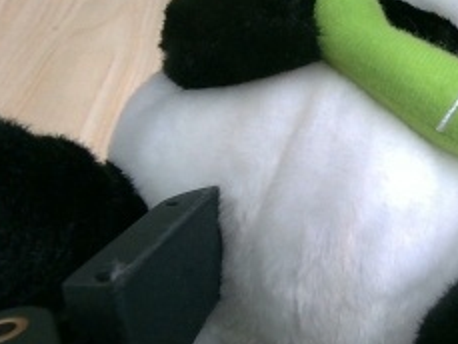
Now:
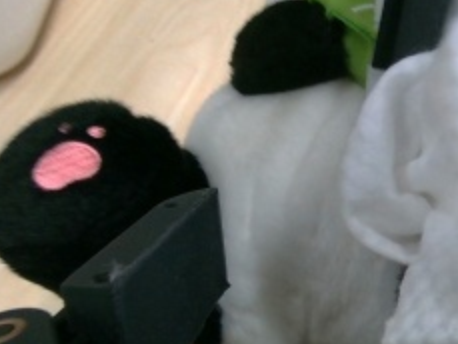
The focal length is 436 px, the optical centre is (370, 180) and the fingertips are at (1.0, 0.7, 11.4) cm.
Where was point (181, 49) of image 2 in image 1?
[92, 33]
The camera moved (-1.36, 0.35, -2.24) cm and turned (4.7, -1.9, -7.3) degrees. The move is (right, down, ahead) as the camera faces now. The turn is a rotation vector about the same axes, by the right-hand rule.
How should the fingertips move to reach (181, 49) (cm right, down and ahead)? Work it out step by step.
Same point in image 1: (92, 33)
Lens distortion: small
With the camera's turn undone = (92, 33) rotated by (-4.7, 1.9, 7.3) degrees = (136, 43)
Disparity in x = 136 - 181 = -45 px
Pixels from centre = 136 - 370 = -234 px
Depth = (focal length × move right - pixels from centre × move ahead) / disparity = (436 × (-1.36) - (-234) × (-2.24)) / (-45) = (-592.96 - 524.16) / (-45) = -1117.12 / (-45) = 24.8 cm
Right of the camera ≈ -10.9 cm
Down from the camera ≈ -7.6 cm
Offset = (right, down, depth) - fingertips = (-10.9, -7.6, 24.8) - (1.0, 0.7, 11.4) = (-11.9, -8.3, 13.4) cm
Between the fingers? no
